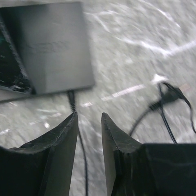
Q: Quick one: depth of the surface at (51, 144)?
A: 7.7 cm
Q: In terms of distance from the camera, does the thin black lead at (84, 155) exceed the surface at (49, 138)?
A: yes
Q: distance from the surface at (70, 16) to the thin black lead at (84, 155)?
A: 16.9 cm
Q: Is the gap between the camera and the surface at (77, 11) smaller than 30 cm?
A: yes
